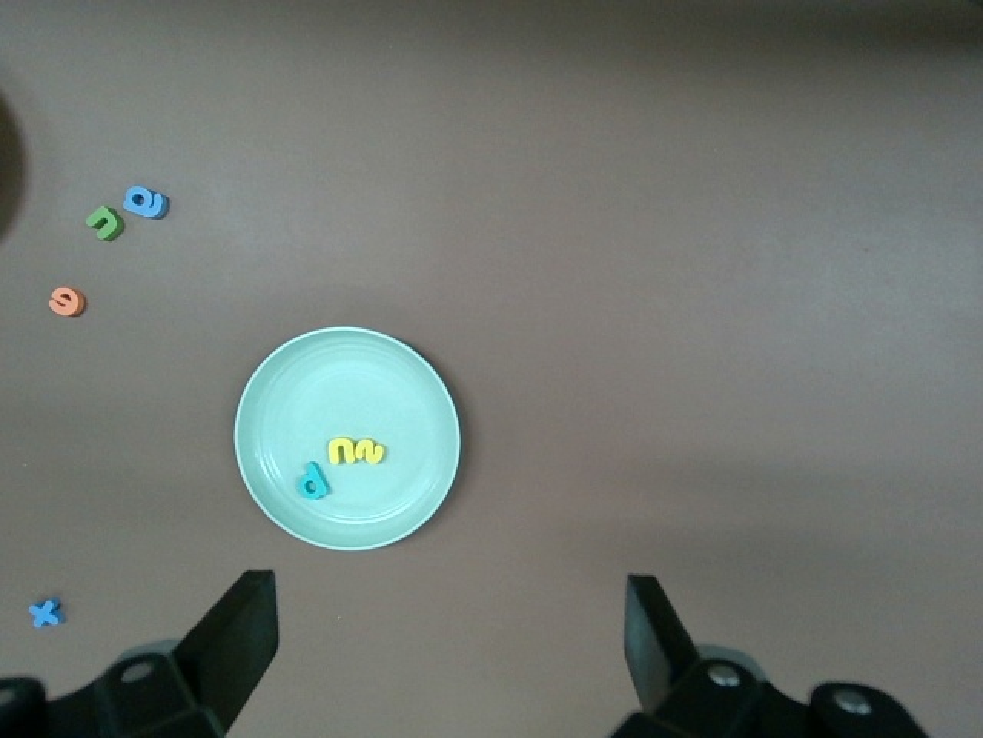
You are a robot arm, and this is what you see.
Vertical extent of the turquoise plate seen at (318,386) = 21 mm
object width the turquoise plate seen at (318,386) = 198 mm
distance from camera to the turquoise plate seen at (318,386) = 535 mm
